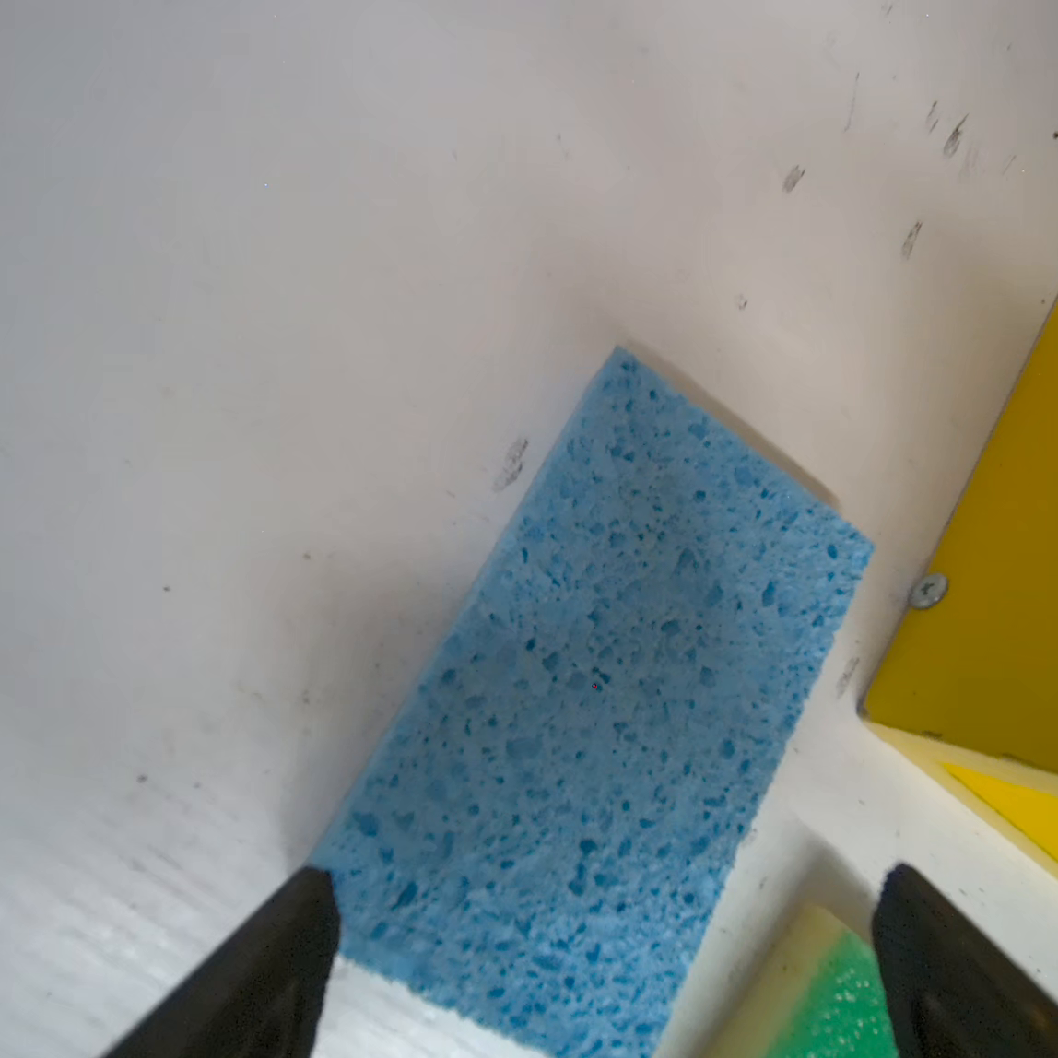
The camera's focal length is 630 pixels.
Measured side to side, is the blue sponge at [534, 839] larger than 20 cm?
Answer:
no
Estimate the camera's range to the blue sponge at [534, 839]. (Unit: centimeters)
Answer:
Its depth is about 11.9 cm.
